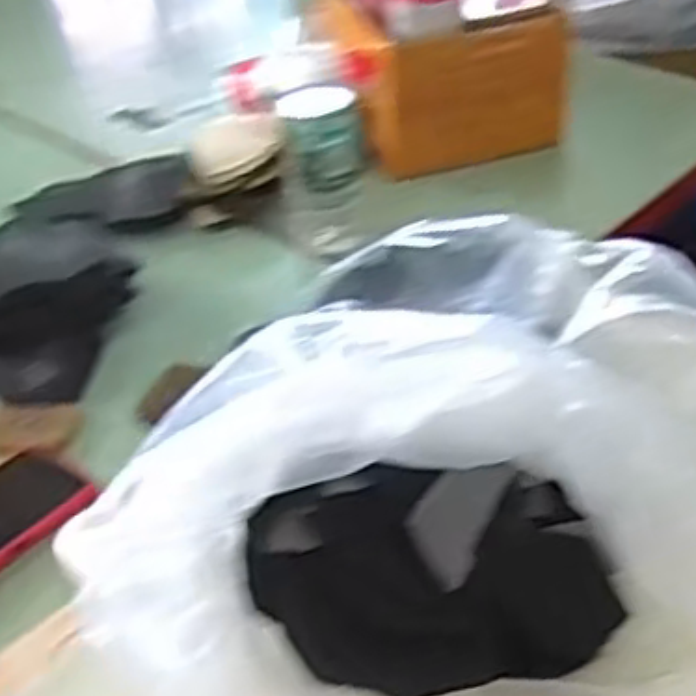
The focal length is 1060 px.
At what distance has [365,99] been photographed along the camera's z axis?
3.504 feet

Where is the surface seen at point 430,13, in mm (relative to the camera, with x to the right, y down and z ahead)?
(80, -308, 1046)

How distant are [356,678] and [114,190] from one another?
70.1 centimetres

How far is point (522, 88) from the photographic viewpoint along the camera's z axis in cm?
108.4

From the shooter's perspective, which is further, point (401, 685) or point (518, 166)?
point (518, 166)

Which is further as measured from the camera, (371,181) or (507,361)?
(371,181)

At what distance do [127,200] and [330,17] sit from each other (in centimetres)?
25.5

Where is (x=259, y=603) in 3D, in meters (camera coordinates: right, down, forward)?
(-0.042, 0.123, 0.501)

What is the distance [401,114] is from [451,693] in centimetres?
71.1

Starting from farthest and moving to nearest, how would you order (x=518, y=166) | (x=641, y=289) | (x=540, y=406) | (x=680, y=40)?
1. (x=680, y=40)
2. (x=518, y=166)
3. (x=641, y=289)
4. (x=540, y=406)

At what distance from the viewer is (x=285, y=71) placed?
1.18m

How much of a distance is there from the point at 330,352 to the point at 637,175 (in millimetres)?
795

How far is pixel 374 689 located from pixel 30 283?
22.76 inches

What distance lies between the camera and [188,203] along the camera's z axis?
1.05 meters

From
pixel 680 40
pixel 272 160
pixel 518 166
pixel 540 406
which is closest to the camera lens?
pixel 540 406

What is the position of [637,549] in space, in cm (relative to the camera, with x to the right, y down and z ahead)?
(12.5, 8.7, 44.4)

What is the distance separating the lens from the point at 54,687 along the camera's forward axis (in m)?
0.55

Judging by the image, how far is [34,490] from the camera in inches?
32.05

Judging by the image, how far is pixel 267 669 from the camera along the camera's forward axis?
0.47 meters

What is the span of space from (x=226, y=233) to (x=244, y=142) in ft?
0.28

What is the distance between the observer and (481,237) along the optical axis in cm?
61.9

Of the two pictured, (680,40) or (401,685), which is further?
(680,40)

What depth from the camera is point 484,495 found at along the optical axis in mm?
540
